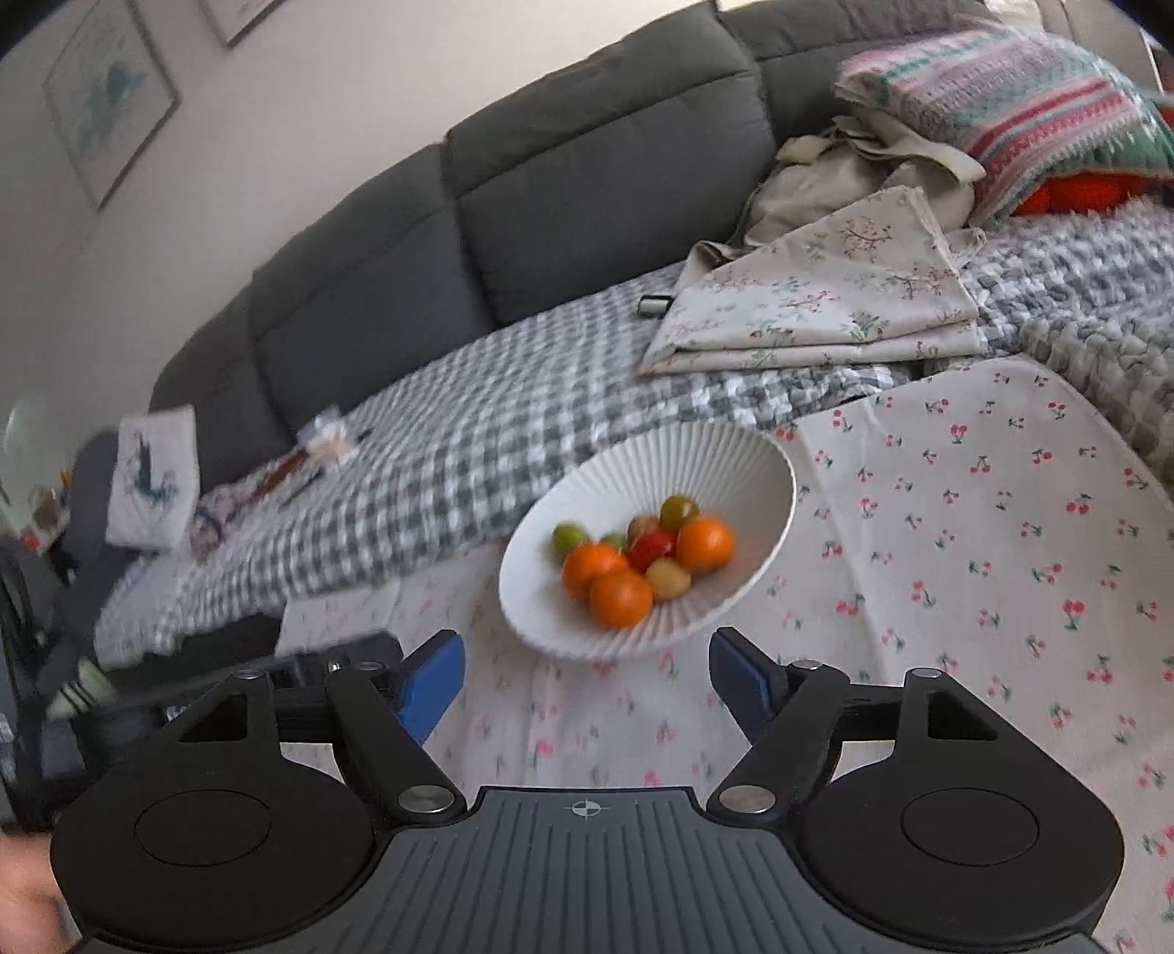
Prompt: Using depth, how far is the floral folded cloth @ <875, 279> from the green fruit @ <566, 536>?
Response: I get 0.374 metres.

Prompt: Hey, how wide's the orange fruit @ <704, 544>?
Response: My estimate is 0.034 metres.

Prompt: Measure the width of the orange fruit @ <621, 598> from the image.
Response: I'd say 0.037 metres.

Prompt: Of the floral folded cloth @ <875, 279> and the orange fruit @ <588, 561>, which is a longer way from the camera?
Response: Farther: the floral folded cloth

